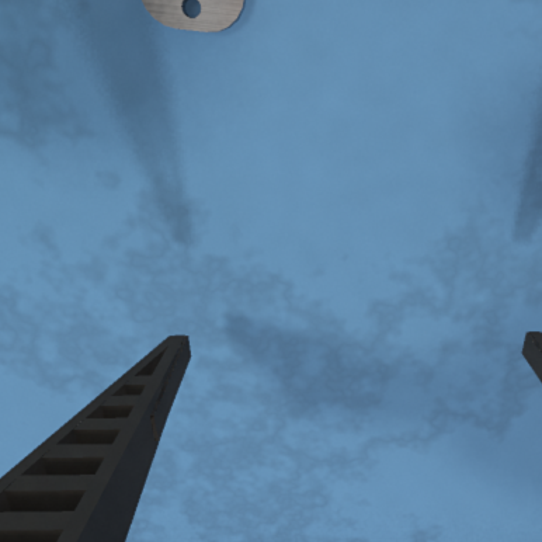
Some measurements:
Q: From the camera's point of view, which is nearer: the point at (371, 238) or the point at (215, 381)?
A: point at (371, 238)
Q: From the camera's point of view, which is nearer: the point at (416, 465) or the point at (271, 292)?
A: point at (271, 292)
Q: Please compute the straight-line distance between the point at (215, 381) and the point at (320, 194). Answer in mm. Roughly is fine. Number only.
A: 65
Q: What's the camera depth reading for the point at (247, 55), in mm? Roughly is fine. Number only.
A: 96
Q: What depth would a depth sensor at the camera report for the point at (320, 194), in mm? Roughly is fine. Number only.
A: 109
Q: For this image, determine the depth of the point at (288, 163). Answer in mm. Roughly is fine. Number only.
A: 106
